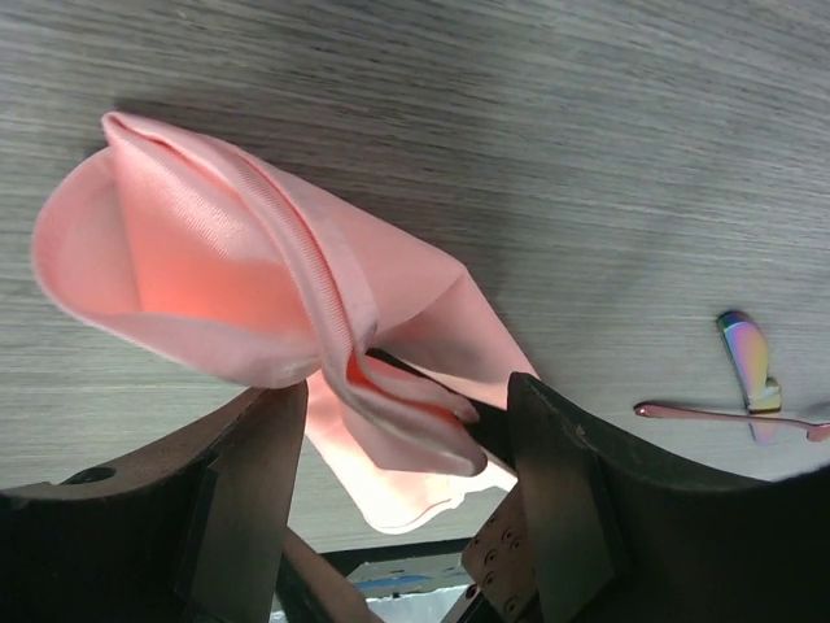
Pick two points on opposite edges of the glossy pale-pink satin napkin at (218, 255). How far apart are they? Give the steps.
Physical size: about 12.1 cm
Edge pixels: (84, 161), (463, 427)
Apparent size = sqrt((463 - 84)^2 + (427 - 161)^2) = 463 px
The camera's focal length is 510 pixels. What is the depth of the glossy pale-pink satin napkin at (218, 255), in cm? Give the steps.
Depth = focal length * physical size / apparent size = 510 * 12.1 / 463 = 13.3 cm
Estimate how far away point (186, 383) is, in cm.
19.4
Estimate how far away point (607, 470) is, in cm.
7.5
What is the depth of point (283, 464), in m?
0.122
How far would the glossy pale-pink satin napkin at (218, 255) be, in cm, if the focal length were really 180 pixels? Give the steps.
Depth = focal length * physical size / apparent size = 180 * 12.1 / 463 = 4.7 cm
